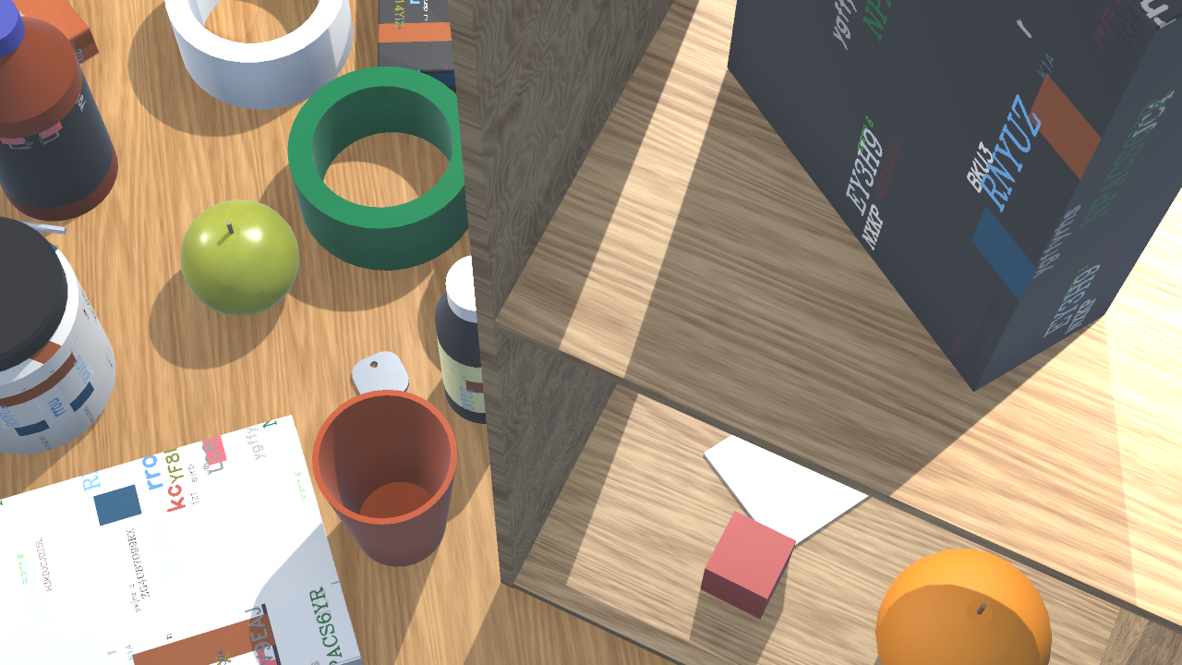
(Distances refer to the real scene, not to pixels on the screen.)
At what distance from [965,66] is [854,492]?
17.48 inches

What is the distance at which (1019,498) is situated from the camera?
2.093 ft

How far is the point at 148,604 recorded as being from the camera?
92.0cm

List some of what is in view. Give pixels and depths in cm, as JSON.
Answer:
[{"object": "cup", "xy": [388, 473], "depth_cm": 95.4}, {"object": "block", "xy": [747, 564], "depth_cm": 90.9}]

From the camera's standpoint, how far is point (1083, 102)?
49.9 centimetres

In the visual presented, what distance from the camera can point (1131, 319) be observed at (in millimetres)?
668

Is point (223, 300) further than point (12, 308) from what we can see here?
Yes

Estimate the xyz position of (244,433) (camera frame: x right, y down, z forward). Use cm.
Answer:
(-17.9, 5.2, 96.0)

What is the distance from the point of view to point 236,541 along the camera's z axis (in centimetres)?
93.5

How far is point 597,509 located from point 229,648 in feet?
0.647

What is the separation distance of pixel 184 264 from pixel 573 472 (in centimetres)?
23.2

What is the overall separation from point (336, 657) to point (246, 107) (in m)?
0.335

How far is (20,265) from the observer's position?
2.936ft

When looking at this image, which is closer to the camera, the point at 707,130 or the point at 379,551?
the point at 707,130

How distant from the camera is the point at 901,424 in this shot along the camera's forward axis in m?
0.649

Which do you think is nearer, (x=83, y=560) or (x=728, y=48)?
(x=728, y=48)

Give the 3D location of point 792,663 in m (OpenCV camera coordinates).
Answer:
(0.100, 0.164, 0.923)

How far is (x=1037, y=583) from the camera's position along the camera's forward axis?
3.093 ft
